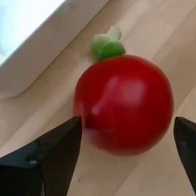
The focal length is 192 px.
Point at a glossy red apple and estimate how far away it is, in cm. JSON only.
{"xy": [124, 103], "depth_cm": 10.4}
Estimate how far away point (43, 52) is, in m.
0.116
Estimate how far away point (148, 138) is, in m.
0.110
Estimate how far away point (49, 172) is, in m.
0.065
